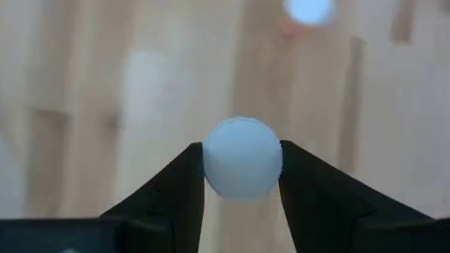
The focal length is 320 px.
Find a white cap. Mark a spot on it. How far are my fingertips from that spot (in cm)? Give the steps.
Where the fingertips would meet: at (240, 156), depth ≈ 11.0 cm
White cap: at (243, 161), depth ≈ 9.8 cm
Forward = object depth − fingertip depth = 9.8 − 11.0 = -1.2 cm
Right of the fingertips ≈ 0.0 cm
Down from the fingertips ≈ -0.1 cm
Straight-line distance = √(forward² + right² + down²) = √((-1.2)² + 0.0² + (-0.1)²) = 1.2 cm
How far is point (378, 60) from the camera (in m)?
0.25
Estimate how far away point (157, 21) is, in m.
0.26
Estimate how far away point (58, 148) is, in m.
0.27
